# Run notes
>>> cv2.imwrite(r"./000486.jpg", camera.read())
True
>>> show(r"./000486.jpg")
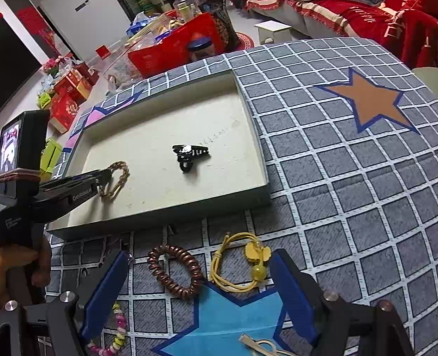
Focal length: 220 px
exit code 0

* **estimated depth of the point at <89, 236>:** 23.2cm.
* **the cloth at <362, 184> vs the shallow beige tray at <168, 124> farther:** The shallow beige tray.
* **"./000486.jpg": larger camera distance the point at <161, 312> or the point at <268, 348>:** The point at <161, 312>.
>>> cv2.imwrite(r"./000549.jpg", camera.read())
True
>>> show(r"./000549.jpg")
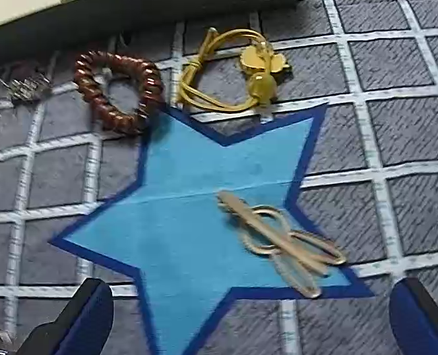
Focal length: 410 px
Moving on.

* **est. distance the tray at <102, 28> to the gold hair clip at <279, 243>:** 16.7cm.
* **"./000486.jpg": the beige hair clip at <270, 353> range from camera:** 12.4cm.
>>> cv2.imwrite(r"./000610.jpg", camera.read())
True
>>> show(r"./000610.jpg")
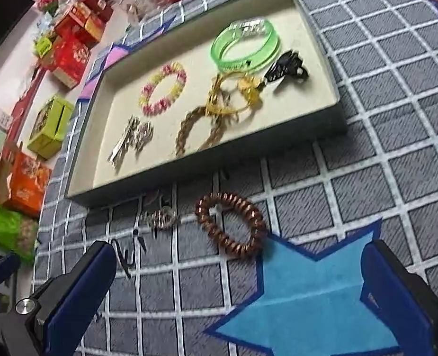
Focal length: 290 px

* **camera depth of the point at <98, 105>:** 37.3cm.
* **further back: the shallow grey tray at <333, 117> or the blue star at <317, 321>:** The shallow grey tray.
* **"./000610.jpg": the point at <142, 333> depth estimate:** 21.5cm.
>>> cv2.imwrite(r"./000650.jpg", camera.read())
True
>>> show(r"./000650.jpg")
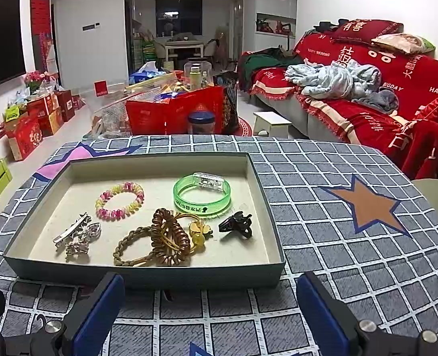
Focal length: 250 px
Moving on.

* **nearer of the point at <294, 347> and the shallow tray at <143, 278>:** The point at <294, 347>.
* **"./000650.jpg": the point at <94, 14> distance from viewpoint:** 348.3cm.
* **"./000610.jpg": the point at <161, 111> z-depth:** 31.7cm.
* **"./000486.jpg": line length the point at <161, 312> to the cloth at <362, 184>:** 22.8cm.
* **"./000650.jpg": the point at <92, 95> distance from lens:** 84.7cm.
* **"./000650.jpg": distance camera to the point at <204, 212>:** 28.9cm.
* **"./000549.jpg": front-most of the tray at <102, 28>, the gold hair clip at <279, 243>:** The gold hair clip.
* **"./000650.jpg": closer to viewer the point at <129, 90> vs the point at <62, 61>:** The point at <129, 90>.
